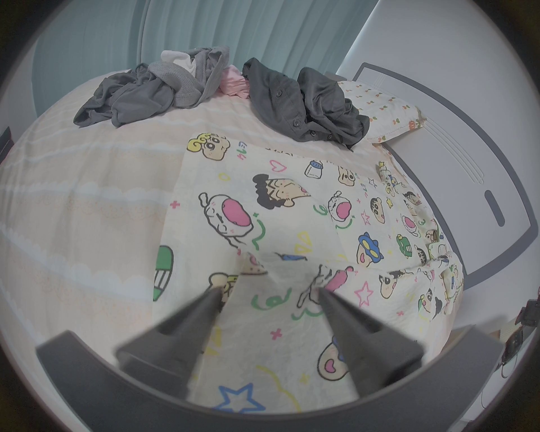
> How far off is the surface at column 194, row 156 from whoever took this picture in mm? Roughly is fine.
133
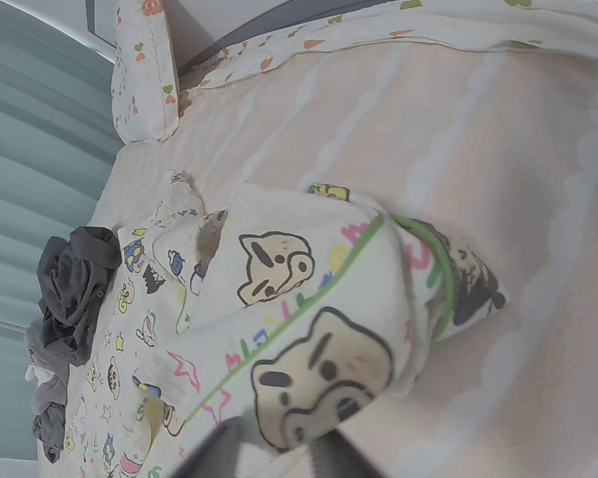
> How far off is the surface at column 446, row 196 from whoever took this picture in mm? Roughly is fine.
121
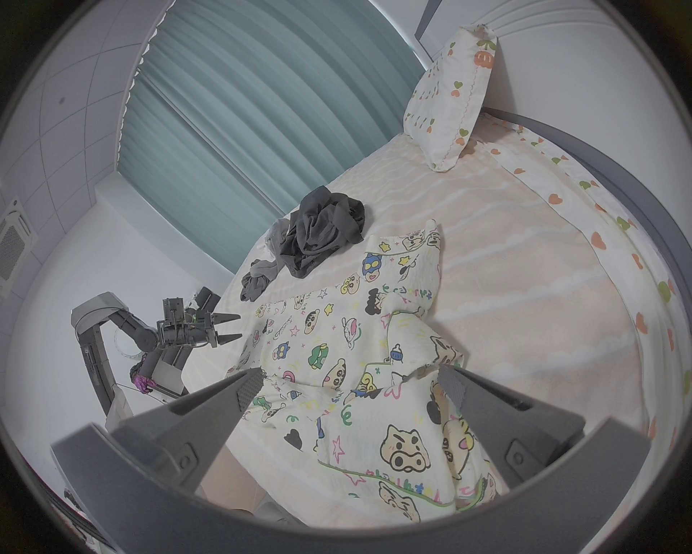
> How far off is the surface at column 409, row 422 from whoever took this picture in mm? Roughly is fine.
123
